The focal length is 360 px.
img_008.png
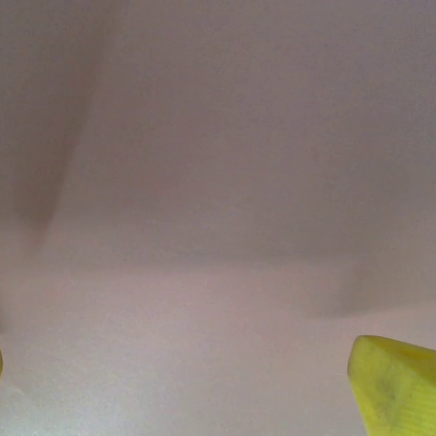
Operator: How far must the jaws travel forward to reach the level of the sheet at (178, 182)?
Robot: Roughly 0.011m.
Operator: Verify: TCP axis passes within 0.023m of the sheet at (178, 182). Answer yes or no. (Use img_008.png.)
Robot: No.
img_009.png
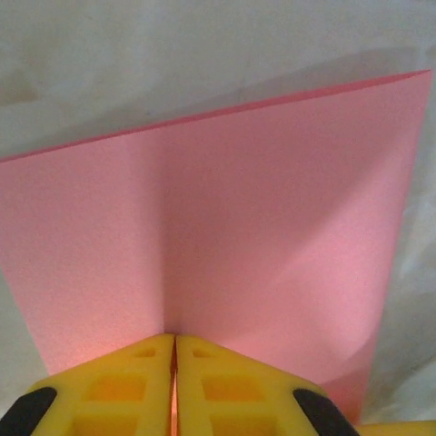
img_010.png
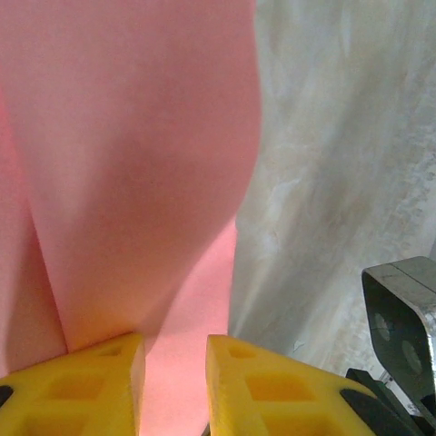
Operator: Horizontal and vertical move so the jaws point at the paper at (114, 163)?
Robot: Left 0.012m, then up 0.051m.
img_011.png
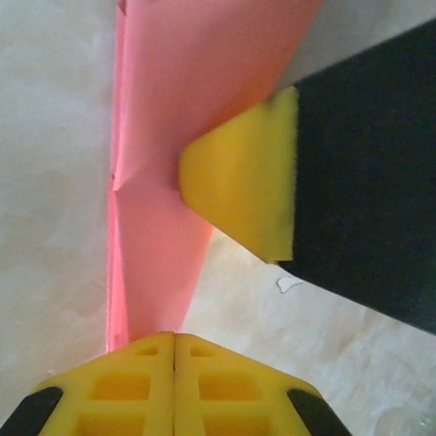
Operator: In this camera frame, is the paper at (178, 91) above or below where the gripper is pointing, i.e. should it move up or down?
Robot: Up.
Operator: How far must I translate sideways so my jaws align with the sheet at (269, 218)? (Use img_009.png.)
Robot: Right 0.022m.
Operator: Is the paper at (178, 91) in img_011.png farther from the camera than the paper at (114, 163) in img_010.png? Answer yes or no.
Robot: Yes.
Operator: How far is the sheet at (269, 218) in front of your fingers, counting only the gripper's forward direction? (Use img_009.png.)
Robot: Roughly 0.006m.
